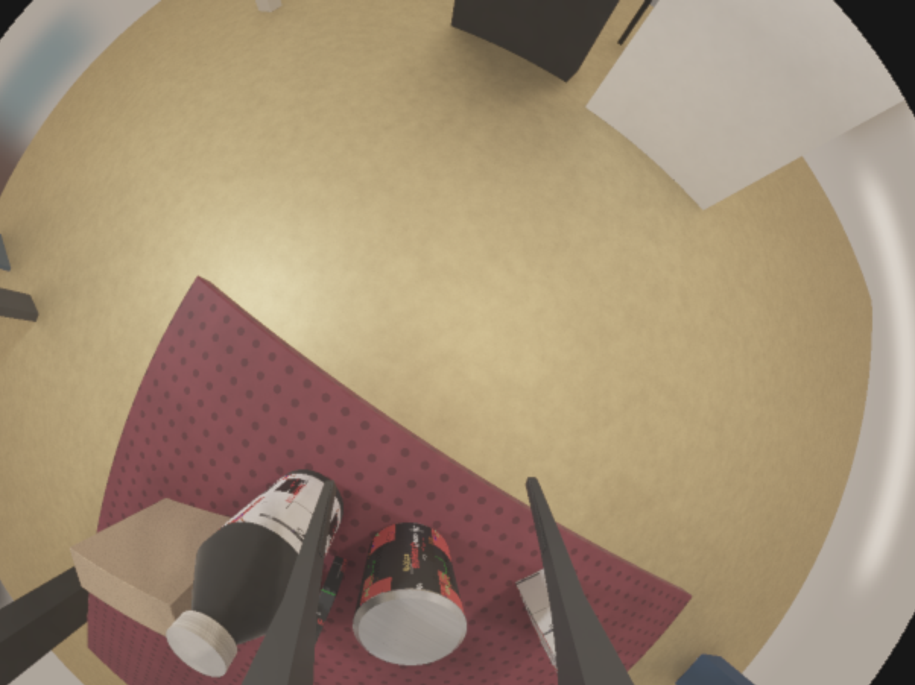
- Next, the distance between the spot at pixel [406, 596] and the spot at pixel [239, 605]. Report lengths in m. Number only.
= 0.098
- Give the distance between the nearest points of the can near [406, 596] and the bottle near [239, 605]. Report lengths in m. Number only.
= 0.032
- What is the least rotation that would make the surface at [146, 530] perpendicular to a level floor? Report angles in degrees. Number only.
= 0
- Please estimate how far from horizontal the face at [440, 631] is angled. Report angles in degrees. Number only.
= 0
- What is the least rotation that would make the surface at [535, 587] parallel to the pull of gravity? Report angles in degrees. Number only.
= 0
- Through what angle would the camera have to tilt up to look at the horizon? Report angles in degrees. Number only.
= 80
